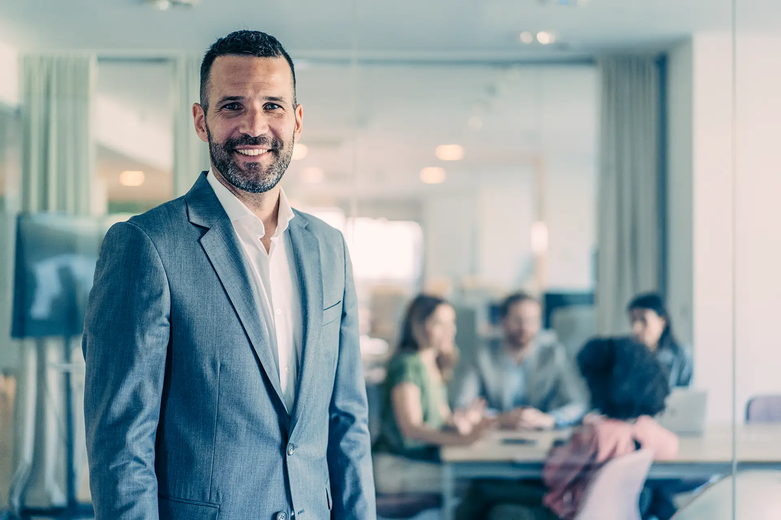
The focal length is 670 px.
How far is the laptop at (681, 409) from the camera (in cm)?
282.0
